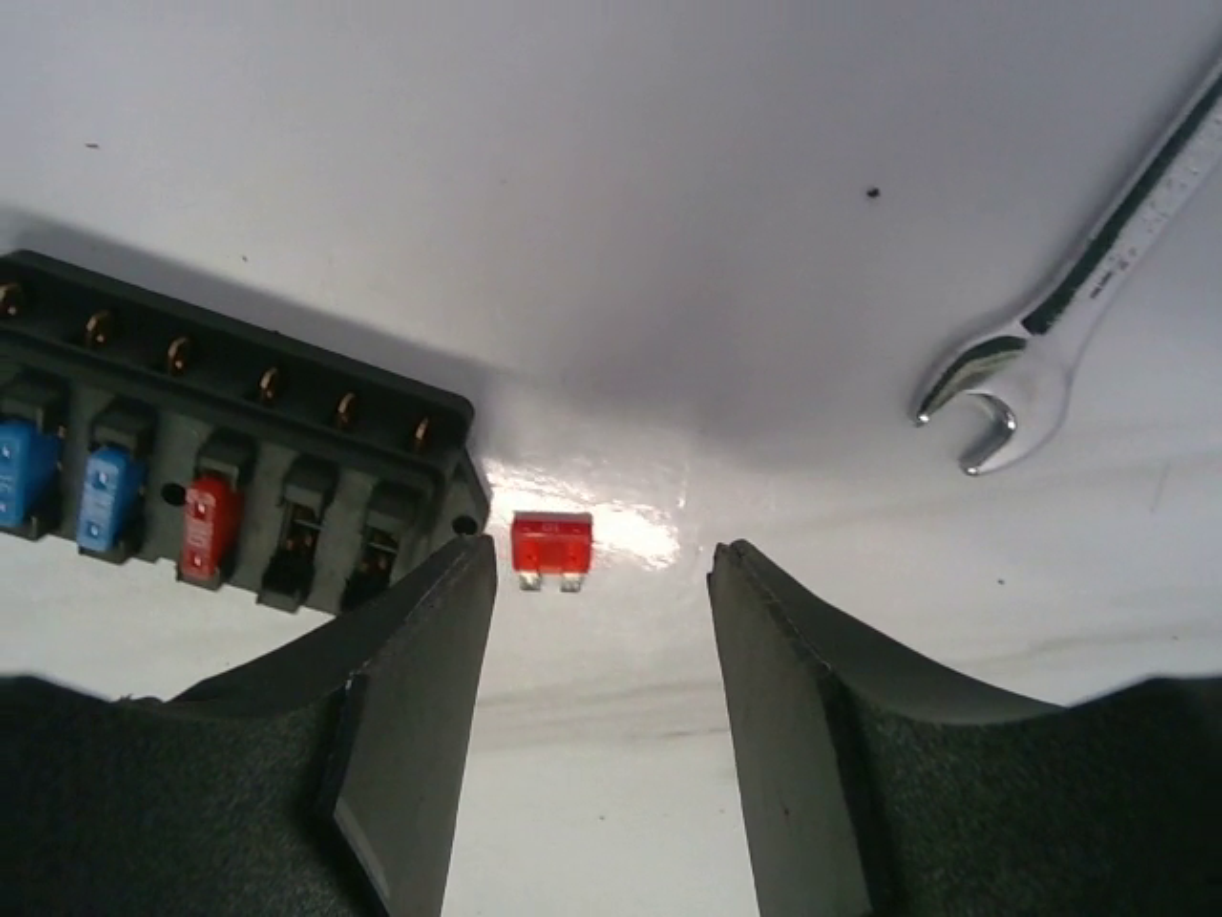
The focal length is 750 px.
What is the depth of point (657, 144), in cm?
14.0
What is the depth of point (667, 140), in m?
0.140
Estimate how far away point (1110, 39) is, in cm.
13.4
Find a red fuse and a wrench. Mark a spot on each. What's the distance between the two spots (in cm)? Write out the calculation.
Red fuse: at (554, 543), depth ≈ 17.5 cm
Wrench: at (1016, 367), depth ≈ 15.7 cm
Gap in the image plane ≈ 10.6 cm
Depth gap = 17.5 − 15.7 = 1.8 cm
Distance = √(gap in the image plane² + depth gap²) = √(10.6² + 1.8²) = 10.8 cm
